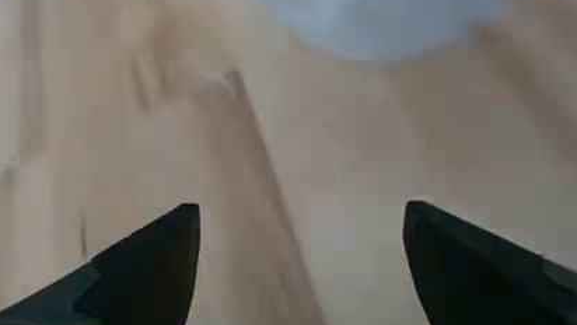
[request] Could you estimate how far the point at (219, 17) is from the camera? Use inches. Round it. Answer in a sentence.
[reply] The distance between the lens and the point at (219, 17) is 7 in.
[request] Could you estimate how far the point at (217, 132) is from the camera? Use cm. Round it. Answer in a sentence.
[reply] From the lens, the point at (217, 132) is about 16 cm away.
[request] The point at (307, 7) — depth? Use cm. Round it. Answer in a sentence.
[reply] The point at (307, 7) has a depth from the camera of 17 cm.
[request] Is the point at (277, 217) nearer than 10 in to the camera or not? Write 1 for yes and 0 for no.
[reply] 1
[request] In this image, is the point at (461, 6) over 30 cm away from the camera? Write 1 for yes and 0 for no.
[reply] 0
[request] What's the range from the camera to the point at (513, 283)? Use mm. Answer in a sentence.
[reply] The distance between the lens and the point at (513, 283) is 71 mm.
